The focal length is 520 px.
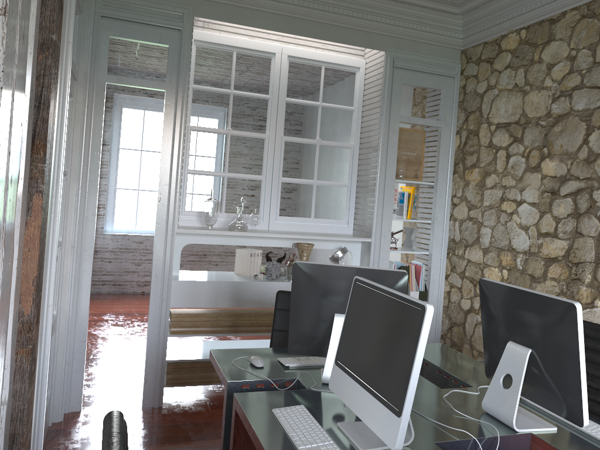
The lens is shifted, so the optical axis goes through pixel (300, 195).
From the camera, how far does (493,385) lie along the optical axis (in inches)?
76.0

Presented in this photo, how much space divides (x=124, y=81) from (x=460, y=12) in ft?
8.26

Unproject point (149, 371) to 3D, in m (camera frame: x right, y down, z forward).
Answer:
(-1.01, 1.18, 3.49)

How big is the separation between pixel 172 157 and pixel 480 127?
2291 mm

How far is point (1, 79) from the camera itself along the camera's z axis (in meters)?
1.27

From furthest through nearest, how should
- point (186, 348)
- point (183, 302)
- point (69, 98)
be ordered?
1. point (186, 348)
2. point (183, 302)
3. point (69, 98)

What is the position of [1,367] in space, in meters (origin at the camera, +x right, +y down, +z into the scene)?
(-0.88, 0.50, 1.53)

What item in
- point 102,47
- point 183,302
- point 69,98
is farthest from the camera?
point 183,302

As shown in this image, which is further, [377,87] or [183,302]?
[377,87]

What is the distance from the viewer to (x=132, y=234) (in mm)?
7106

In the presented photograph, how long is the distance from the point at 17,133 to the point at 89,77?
1954 millimetres

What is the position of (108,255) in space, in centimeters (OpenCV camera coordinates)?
(-256, 79, 694)

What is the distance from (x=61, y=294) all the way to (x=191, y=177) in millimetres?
1237

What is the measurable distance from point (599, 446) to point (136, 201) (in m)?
6.38

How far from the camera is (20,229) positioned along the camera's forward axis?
1676mm

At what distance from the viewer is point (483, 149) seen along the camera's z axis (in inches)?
154

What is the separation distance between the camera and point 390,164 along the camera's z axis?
4049 millimetres

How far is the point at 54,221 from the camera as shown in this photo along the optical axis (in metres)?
2.10

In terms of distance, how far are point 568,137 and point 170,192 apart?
2556 millimetres

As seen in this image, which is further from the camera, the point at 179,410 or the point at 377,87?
the point at 377,87

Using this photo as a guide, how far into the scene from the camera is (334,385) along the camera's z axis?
1.85 meters

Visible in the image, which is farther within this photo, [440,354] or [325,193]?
[325,193]

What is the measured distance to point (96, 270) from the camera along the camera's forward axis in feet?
22.6
